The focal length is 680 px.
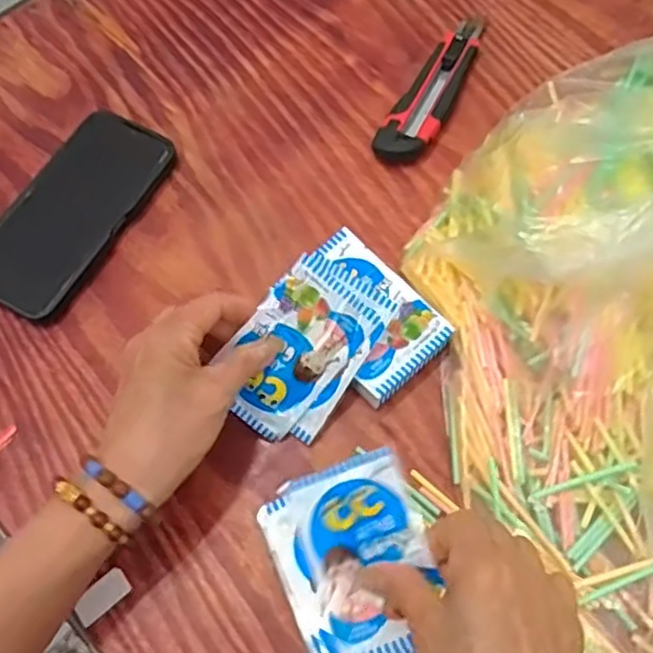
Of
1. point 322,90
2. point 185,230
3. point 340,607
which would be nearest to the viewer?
point 340,607

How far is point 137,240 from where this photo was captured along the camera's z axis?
1.611ft

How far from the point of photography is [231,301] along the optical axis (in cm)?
40.0

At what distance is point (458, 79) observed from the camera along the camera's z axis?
21.34 inches

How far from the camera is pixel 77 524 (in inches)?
13.23

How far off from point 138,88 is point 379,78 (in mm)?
195

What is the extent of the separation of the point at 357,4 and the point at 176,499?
0.434 metres

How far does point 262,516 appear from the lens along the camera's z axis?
388 millimetres

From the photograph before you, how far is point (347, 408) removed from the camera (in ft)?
1.447

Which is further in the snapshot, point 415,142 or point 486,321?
point 415,142

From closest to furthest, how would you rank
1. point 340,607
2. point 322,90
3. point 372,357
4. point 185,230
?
1. point 340,607
2. point 372,357
3. point 185,230
4. point 322,90

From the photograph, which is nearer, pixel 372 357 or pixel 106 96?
pixel 372 357

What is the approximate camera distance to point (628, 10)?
1.897 ft

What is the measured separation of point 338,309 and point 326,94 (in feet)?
0.713

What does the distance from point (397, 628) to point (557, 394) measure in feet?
0.541

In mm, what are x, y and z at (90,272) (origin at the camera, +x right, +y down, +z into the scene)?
(-166, -38, 478)

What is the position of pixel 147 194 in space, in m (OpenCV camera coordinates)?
(-0.131, -0.097, 0.500)

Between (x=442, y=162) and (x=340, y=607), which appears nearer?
(x=340, y=607)

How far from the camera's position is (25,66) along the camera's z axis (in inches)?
22.32

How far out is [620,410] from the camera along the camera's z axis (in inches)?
16.26

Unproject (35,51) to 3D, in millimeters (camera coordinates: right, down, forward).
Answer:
(-245, -231, 572)

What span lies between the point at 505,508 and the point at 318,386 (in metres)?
0.132

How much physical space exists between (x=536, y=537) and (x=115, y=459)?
0.239 meters
